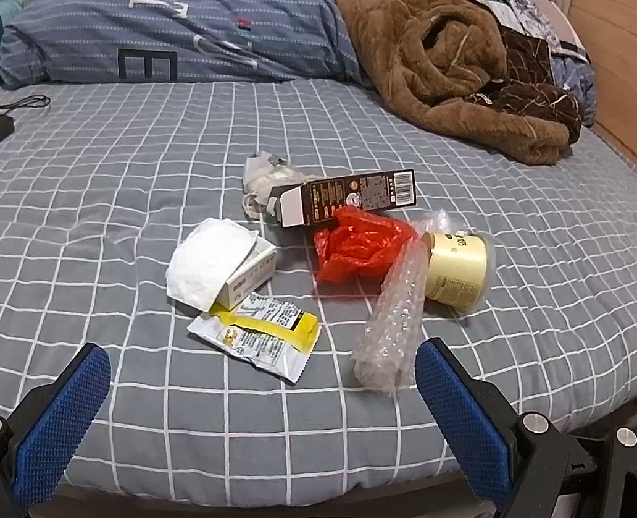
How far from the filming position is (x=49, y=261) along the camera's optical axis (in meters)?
0.344

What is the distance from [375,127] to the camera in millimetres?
745

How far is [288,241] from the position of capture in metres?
0.441

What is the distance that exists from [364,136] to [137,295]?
520 mm

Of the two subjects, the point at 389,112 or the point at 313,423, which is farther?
the point at 389,112

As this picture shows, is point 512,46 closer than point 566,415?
No

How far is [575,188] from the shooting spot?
0.694 meters

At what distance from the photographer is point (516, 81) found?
914 millimetres

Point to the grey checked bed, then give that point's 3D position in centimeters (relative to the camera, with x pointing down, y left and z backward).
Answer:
[18,234], at (-2.7, 36.6, -35.9)

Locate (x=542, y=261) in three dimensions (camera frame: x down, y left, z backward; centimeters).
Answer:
(0.6, -33.8, -49.9)

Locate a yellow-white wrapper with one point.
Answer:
(258,336)

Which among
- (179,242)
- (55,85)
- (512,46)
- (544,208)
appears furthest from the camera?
(512,46)

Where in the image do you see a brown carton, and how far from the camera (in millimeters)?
(351,200), 401 millimeters

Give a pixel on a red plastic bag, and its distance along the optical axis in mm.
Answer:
[357, 246], 361 mm

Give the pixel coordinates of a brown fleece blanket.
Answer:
(444,61)

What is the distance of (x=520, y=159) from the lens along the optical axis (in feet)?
2.381

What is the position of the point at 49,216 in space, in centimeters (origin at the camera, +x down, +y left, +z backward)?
(-5.3, 34.6, -39.9)

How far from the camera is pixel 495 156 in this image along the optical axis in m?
0.732

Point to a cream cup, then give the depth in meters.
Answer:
(456,265), 0.355 meters

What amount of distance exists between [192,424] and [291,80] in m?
0.850

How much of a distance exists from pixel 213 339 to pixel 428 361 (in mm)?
241

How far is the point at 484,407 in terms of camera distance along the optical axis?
0.082 metres

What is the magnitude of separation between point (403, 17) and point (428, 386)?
95.7 centimetres
